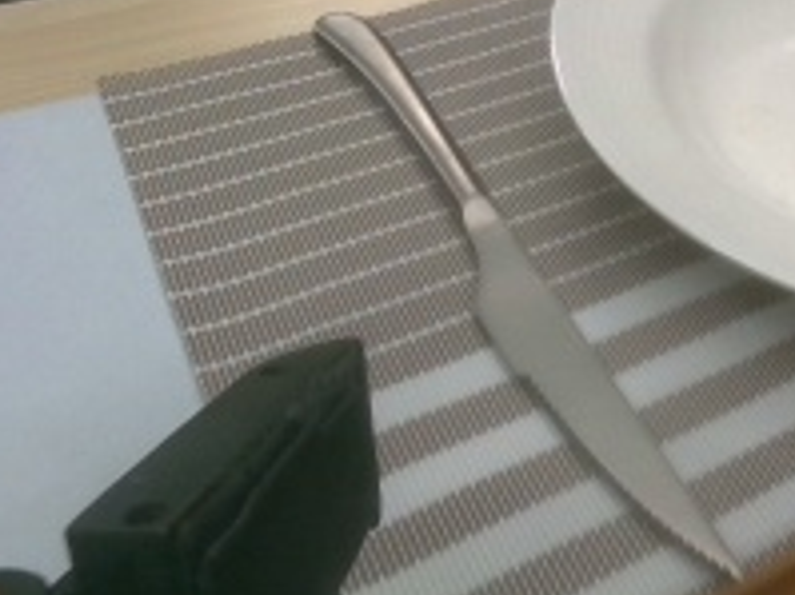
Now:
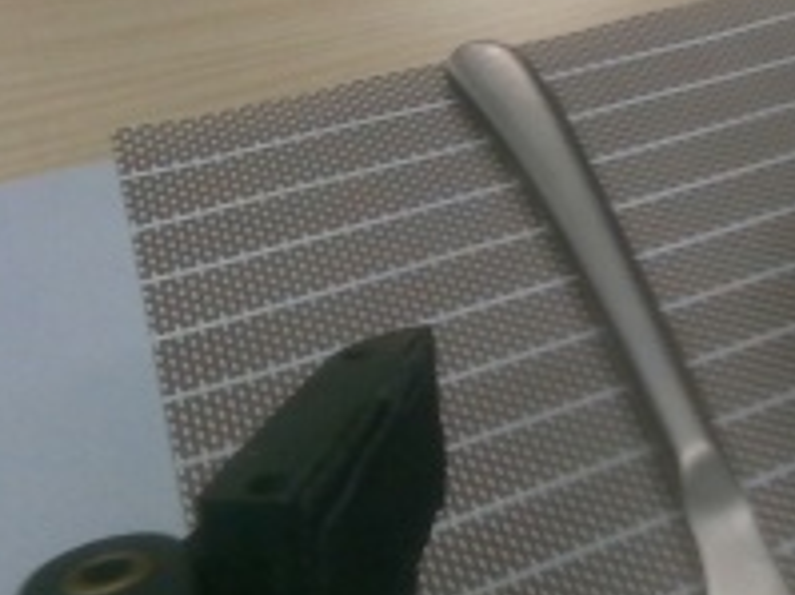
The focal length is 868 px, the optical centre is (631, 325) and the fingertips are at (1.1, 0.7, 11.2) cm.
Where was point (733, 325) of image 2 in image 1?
[502, 148]
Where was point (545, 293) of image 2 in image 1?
[381, 140]
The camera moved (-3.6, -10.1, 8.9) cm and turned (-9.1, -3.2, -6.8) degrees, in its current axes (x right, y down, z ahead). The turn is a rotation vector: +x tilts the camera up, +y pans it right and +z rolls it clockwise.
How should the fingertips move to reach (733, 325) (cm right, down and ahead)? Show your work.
Same point in image 1: (502, 148)
Lens distortion: small
With the camera's turn undone = (502, 148) rotated by (9.1, 3.2, 6.8) degrees = (577, -12)
Shift in y = -12 - 325 = -337 px
Pixels from centre = -12 - 325 = -337 px
Depth = (focal length × move down - pixels from centre × move ahead) / shift = (868 × (-10.1) - (-337) × 8.9) / (-337) = (-8766.8 - (-2999.3)) / (-337) = -5767.5 / (-337) = 17.1 cm
Right of the camera = (x - centre x) × depth / focal length = (733 - 631) × 17.1 / 868 = 2.0 cm
Down from the camera = (y - centre y) × depth / focal length = (325 - 325) × 17.1 / 868 = 0.0 cm
Offset = (right, down, depth) - fingertips = (2.0, 0.0, 17.1) - (1.1, 0.7, 11.2) = (0.9, -0.7, 5.9) cm
Would closing now pinch that exact spot? no
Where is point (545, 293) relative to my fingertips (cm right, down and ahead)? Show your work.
Same point in image 1: (381, 140)
Lens distortion: small
With the camera's turn undone = (381, 140) rotated by (9.1, 3.2, 6.8) degrees = (454, -34)
Shift in y = -34 - 293 = -327 px
Pixels from centre = -34 - 325 = -359 px
Depth = (focal length × move down - pixels from centre × move ahead) / shift = (868 × (-10.1) - (-359) × 8.9) / (-327) = (-8766.8 - (-3195.1)) / (-327) = -5571.7 / (-327) = 17.0 cm
Right of the camera = (x - centre x) × depth / focal length = (545 - 631) × 17.0 / 868 = -1.7 cm
Down from the camera = (y - centre y) × depth / focal length = (293 - 325) × 17.0 / 868 = -0.6 cm
Offset = (right, down, depth) - fingertips = (-1.7, -0.6, 17.0) - (1.1, 0.7, 11.2) = (-2.8, -1.3, 5.8) cm
Would closing now pinch that exact spot? no
